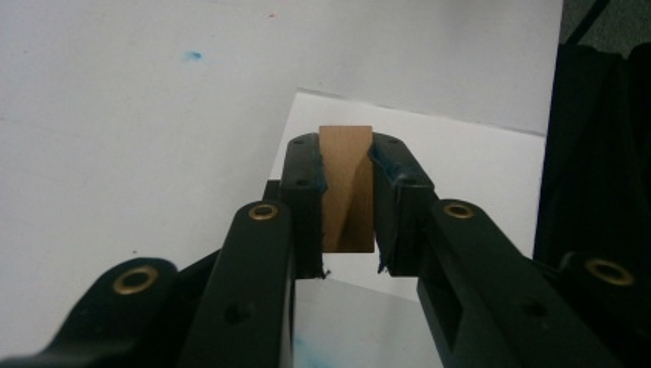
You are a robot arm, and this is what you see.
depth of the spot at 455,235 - 7.0 cm.
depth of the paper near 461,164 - 18.6 cm.
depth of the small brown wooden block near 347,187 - 10.3 cm.
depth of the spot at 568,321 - 5.0 cm.
